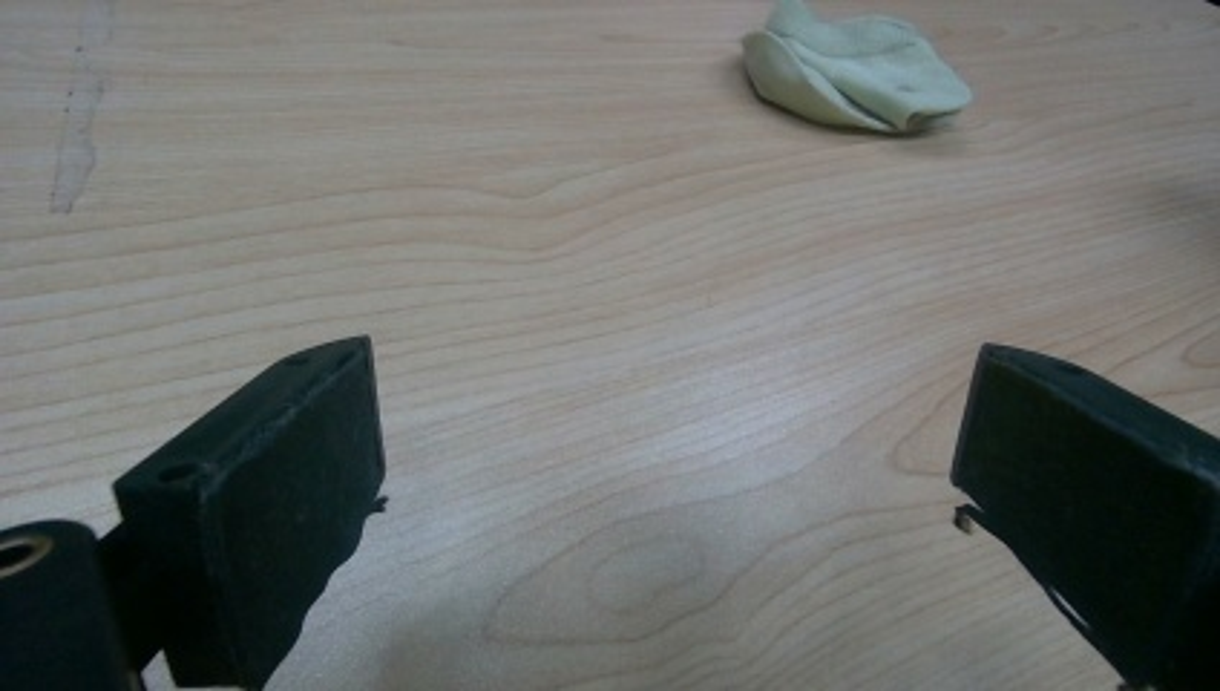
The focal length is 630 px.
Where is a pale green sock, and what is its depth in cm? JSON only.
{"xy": [853, 73], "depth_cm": 26.6}
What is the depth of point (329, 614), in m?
0.11
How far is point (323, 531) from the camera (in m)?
0.08
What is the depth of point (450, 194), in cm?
19.1
